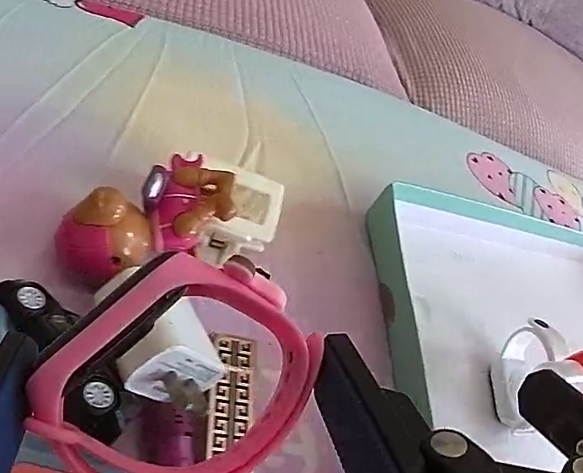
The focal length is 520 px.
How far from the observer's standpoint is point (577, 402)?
0.146 m

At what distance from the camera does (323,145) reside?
337 millimetres

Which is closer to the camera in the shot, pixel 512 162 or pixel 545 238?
pixel 545 238

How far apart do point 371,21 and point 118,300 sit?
1.766ft

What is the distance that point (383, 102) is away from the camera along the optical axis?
41.3 cm

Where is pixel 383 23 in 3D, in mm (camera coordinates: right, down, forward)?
(130, -270, 629)

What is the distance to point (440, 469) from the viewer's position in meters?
0.075

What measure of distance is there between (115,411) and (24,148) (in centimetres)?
14.5

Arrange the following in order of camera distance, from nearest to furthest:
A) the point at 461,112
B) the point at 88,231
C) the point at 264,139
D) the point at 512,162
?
the point at 88,231 → the point at 264,139 → the point at 512,162 → the point at 461,112

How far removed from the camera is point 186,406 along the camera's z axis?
188 mm

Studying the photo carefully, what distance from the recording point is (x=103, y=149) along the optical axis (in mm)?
254

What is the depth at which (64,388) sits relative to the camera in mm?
95

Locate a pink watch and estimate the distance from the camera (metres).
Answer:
(174, 390), 0.184 metres

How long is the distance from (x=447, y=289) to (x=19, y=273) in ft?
0.782

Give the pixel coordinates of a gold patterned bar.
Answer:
(229, 432)

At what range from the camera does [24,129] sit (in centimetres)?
23.7

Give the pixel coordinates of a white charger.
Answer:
(166, 348)

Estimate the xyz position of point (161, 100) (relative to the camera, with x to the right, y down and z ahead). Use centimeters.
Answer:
(-7.6, -8.1, 29.5)

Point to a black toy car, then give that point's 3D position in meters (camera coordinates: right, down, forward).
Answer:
[27,301], at (-0.092, 0.024, 0.166)

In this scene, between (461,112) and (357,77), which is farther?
(461,112)

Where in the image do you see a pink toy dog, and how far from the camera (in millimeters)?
(166, 204), 210 millimeters

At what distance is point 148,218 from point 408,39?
493 mm
